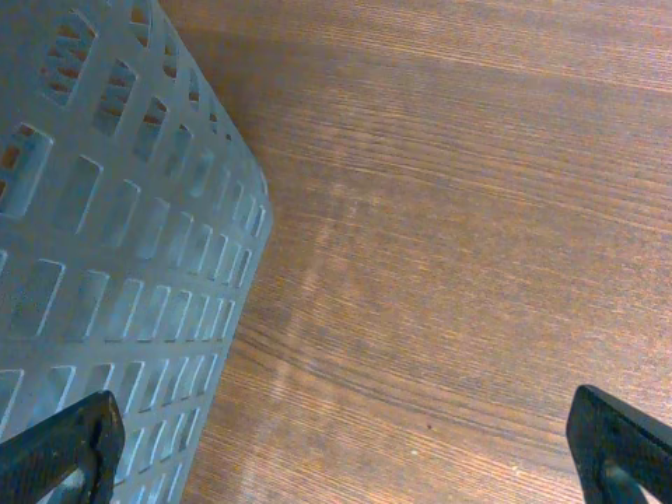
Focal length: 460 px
- Relative to the hand, does the grey slotted basket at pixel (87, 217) fall on the left or right?
[1] left [2] right
- 1
- by how far is the grey slotted basket above or below the gripper axis in the wrist cam image
- Up by 1.3 cm
